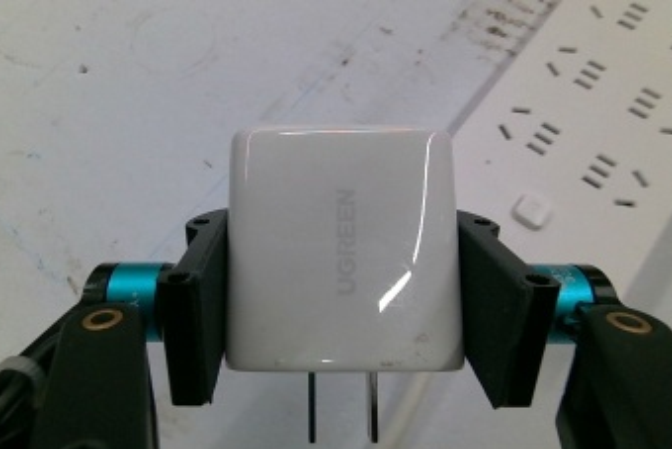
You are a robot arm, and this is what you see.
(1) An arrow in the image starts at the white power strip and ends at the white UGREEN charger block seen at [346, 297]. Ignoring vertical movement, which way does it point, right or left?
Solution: Left.
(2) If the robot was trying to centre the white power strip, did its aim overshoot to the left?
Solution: Yes.
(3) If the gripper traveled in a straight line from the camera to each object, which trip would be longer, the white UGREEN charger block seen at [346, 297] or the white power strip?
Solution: The white power strip.
